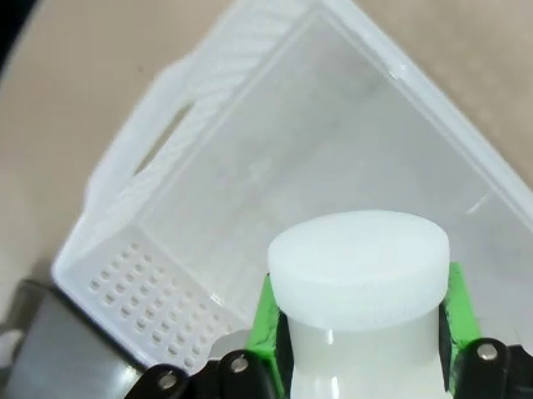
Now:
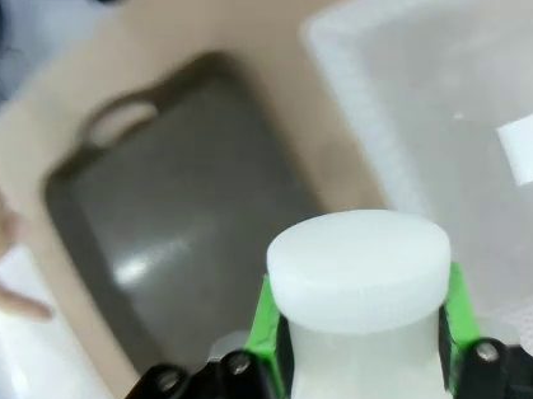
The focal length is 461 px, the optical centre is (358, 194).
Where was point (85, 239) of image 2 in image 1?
out of view
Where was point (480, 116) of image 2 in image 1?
hidden
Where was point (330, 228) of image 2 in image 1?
moved
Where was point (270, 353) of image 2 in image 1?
on the gripper
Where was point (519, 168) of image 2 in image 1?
hidden
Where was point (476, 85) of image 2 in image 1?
[277, 227]
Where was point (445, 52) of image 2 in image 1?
[225, 202]
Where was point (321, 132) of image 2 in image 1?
hidden
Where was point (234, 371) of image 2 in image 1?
on the gripper
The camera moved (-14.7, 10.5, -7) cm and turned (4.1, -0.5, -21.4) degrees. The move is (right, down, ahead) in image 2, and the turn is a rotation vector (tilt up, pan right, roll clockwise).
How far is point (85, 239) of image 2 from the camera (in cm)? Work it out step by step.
Same point in image 1: out of view, so can't triangulate
Depth by eye ≈ 43.9 cm
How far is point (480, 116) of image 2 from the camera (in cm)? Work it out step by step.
Same point in image 1: hidden, so can't triangulate
Depth by eye ≈ 35.2 cm
